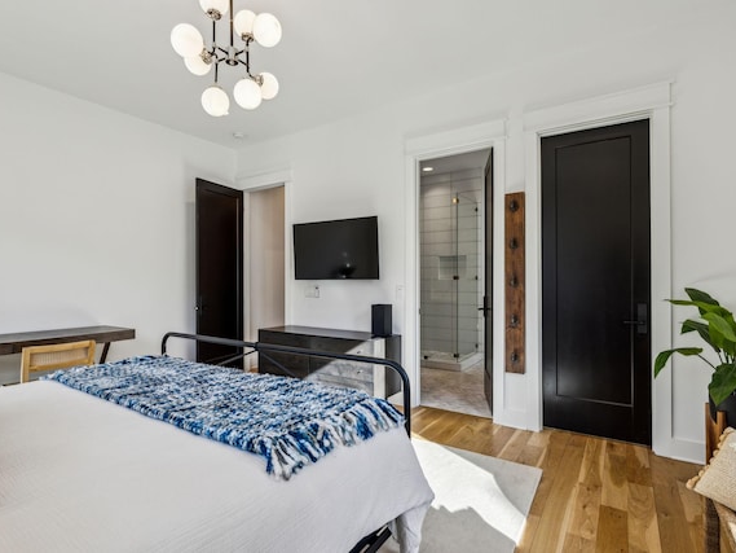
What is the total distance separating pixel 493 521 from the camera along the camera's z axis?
1.88 m

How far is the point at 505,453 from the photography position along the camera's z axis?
260 cm

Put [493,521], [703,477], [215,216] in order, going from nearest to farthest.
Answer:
[703,477], [493,521], [215,216]

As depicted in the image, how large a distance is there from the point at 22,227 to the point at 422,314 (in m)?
4.42

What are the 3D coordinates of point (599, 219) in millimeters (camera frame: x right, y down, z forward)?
(1626, -400, 2837)

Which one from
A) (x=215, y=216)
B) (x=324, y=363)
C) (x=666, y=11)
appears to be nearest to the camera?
(x=666, y=11)

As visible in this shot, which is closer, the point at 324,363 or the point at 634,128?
the point at 634,128

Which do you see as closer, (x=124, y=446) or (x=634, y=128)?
(x=124, y=446)

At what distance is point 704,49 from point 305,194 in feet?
10.7

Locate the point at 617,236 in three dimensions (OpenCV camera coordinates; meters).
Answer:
(1.72, -0.28, 2.78)

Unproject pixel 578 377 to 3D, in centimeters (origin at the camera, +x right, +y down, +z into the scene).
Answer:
(152, 73, 291)

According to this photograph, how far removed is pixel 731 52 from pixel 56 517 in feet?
12.3

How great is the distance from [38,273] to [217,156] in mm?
2205

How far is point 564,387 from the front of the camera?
296cm

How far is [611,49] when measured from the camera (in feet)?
9.02

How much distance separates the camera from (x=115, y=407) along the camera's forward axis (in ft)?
4.83

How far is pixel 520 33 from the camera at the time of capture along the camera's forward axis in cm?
263

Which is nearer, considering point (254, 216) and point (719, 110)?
point (719, 110)

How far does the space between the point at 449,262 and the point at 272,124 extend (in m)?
2.90

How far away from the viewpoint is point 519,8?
2393 mm

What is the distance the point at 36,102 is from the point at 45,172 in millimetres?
558

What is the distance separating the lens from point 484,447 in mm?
2703

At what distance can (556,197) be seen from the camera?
2.98m
